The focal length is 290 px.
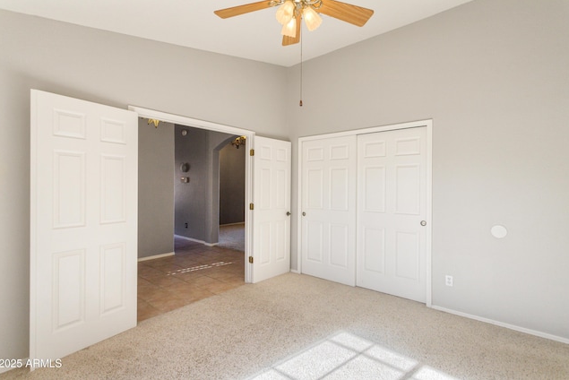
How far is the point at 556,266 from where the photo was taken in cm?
268

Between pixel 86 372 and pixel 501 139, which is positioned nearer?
pixel 86 372

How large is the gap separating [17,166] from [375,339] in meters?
3.36

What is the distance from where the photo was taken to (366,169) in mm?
3958

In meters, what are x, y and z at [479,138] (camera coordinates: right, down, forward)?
(2.07, -0.55, 3.06)

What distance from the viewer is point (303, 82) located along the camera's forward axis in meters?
4.61

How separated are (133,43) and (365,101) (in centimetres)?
285

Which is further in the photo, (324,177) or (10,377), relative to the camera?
(324,177)

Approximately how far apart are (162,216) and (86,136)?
11.8 feet

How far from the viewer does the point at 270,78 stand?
4.56m

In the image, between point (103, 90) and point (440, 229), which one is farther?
point (440, 229)

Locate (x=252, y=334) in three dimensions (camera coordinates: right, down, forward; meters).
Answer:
(-0.31, 1.38, 2.75)

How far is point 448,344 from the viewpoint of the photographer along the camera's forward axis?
258cm

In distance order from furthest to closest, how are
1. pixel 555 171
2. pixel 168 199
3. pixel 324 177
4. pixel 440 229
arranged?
pixel 168 199 → pixel 324 177 → pixel 440 229 → pixel 555 171

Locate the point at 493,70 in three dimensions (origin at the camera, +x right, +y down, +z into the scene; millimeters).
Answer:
(2151, -1233, 2972)

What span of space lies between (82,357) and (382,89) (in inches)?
166

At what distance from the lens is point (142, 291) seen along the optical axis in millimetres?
3857

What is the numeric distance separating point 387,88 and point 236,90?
2047 mm

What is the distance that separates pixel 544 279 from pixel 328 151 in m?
2.80

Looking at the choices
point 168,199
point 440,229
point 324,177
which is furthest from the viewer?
point 168,199

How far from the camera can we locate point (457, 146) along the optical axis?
321cm

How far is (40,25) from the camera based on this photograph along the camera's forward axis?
2.38m

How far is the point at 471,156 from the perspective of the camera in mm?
3112
